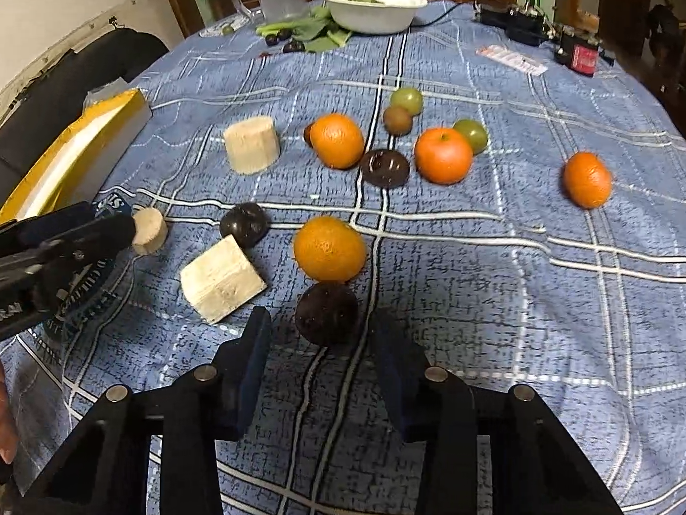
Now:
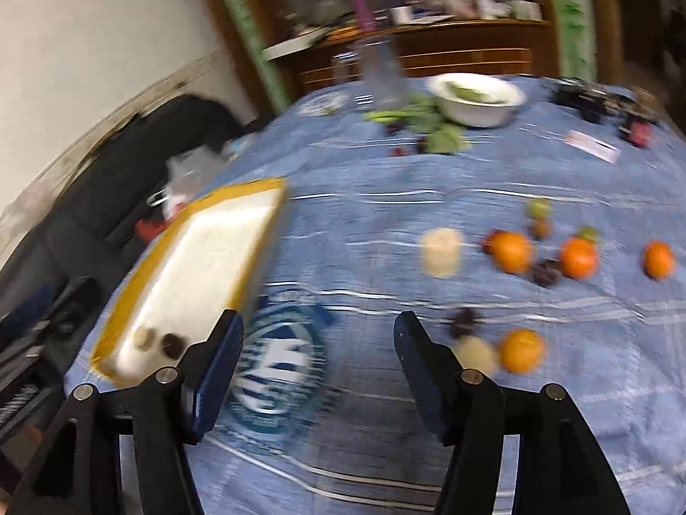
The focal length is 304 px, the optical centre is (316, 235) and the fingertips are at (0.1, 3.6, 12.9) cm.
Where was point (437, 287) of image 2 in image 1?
[237, 184]
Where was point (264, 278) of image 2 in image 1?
[99, 186]
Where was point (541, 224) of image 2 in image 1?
[400, 117]
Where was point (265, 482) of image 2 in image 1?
[50, 393]
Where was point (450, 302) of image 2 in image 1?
[244, 200]
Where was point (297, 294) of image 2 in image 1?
[114, 198]
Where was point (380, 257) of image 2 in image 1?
[194, 155]
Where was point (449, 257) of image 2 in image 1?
[251, 147]
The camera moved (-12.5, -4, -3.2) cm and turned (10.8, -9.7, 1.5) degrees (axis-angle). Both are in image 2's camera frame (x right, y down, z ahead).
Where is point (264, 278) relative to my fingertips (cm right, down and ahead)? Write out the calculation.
Match in image 1: (99, 186)
Lens distortion: too large to triangulate
Depth ≈ 31.2 cm
Right of the camera ≈ -5.5 cm
Down from the camera ≈ 4.4 cm
From the fingertips = (right, down, depth) − fingertips = (-5.5, 4.4, 31.2) − (0.1, 3.6, 12.9) = (-5.6, 0.8, 18.3) cm
Between the fingers? no
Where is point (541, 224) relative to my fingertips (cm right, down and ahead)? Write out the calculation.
Match in image 1: (400, 117)
Lens distortion: too large to triangulate
Depth ≈ 22.9 cm
Right of the camera ≈ 21.2 cm
Down from the camera ≈ -1.1 cm
From the fingertips = (right, down, depth) − fingertips = (21.2, -1.1, 22.9) − (0.1, 3.6, 12.9) = (21.1, -4.7, 10.0) cm
Between the fingers? no
